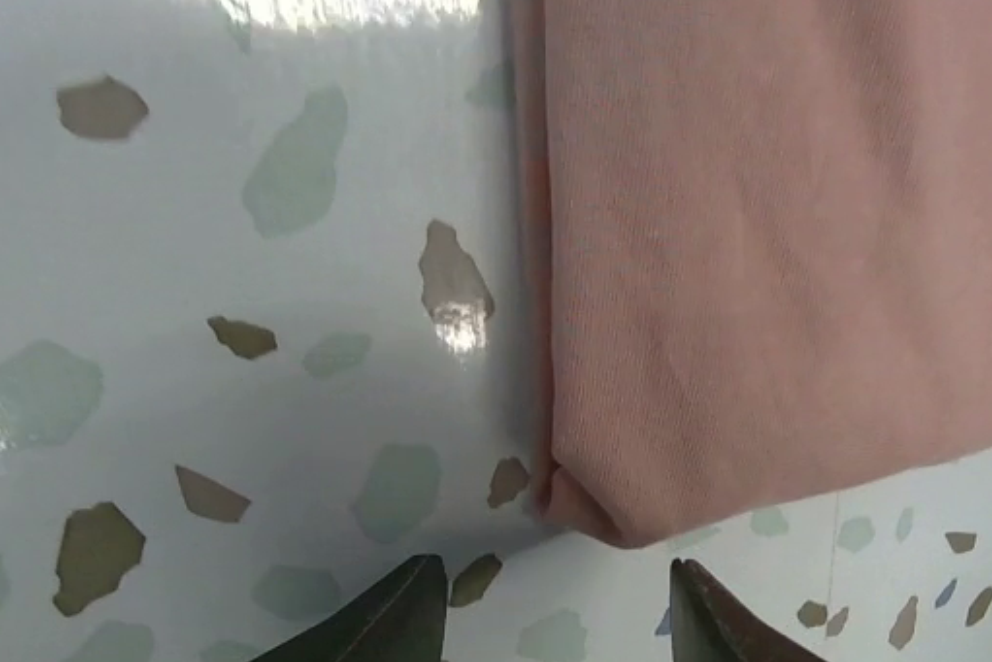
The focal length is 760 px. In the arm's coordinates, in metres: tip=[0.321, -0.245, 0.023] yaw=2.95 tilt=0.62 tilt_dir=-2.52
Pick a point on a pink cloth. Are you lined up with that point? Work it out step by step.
Pink cloth: at (859, 226)
Spot straight below the gripper: (525, 536)
Offset right in the image: about 0.075 m
Offset up in the image: about 0.061 m
Image right, in the arm's axes = (cos(yaw), sin(yaw)) = (cos(2.95), sin(2.95)) = (-0.982, 0.190)
Image up, in the arm's axes = (-sin(yaw), cos(yaw)) = (-0.190, -0.982)
Move = offset right * image right + offset up * image up = 0.075 * (-0.982, 0.190) + 0.061 * (-0.190, -0.982) = (-0.085, -0.046) m
Target = tip + move = (0.321, -0.245) + (-0.085, -0.046) = (0.236, -0.291) m
Distance to move = sqrt((-0.085)^2 + (-0.046)^2) = 0.097 m
Lined up (within 0.02 m)? 0.097 >= 0.02, so no
